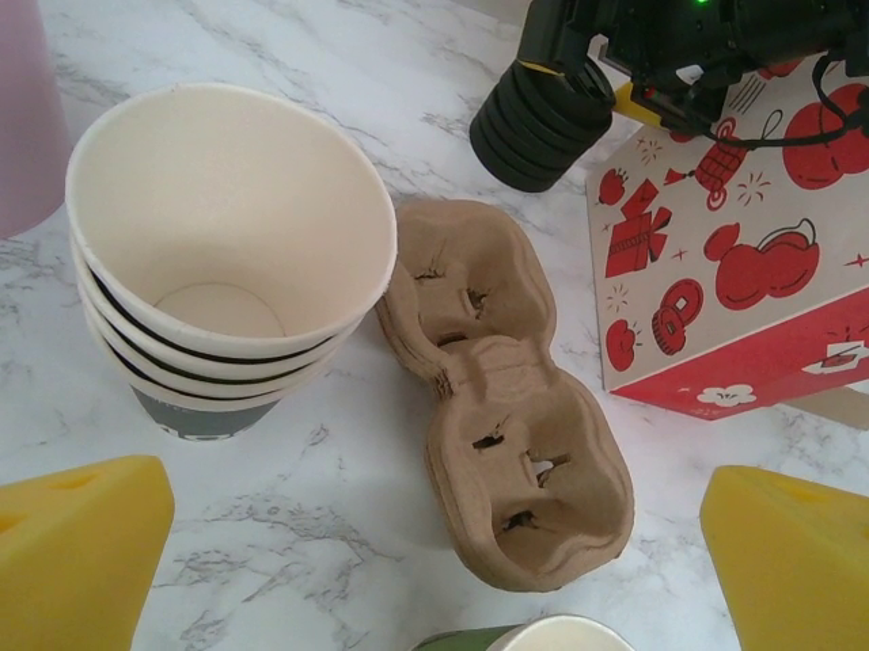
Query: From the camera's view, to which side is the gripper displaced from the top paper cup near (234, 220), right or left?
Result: Right.
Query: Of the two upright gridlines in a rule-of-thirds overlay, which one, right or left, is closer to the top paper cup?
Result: Left.
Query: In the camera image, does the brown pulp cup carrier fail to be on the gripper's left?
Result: Yes.
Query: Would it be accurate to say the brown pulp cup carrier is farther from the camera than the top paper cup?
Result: Yes.
